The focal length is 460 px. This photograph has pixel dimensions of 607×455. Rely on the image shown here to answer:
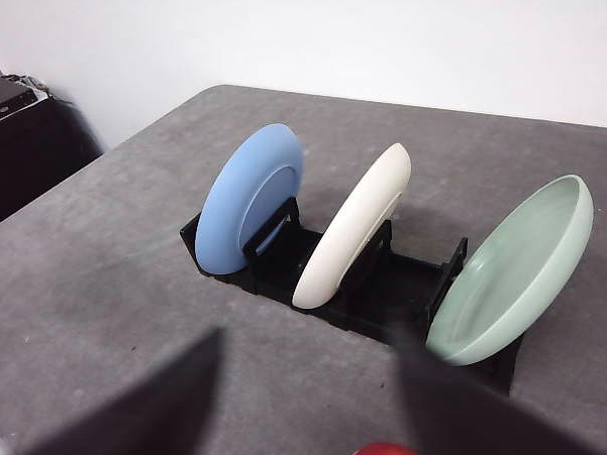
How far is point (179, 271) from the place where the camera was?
635mm

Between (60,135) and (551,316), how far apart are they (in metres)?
1.652

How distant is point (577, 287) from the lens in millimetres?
485

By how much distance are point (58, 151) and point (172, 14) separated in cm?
85.3

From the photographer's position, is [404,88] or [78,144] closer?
[404,88]

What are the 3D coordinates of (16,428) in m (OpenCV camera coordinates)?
(-0.312, 0.219, 0.497)

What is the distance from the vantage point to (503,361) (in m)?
0.388

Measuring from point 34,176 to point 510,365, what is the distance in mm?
1663

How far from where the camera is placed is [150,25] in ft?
3.615

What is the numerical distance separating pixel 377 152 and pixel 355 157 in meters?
0.037

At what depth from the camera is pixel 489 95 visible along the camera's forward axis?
748 mm

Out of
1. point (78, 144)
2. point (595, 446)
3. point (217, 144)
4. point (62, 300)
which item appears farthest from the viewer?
point (78, 144)

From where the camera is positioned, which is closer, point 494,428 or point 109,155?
point 494,428

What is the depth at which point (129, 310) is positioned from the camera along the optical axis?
598 mm

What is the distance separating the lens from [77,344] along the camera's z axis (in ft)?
1.879

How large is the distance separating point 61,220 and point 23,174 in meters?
0.959

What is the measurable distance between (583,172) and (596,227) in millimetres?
109

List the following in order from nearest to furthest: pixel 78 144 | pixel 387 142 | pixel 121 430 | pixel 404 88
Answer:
pixel 121 430 < pixel 387 142 < pixel 404 88 < pixel 78 144

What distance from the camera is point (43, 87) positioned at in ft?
5.324

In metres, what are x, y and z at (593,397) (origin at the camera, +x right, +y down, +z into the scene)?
(0.253, 0.149, 0.397)

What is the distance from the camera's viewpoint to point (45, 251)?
0.734m

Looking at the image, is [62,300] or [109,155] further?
[109,155]

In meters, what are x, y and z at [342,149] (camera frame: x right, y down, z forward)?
(0.067, -0.133, 0.779)
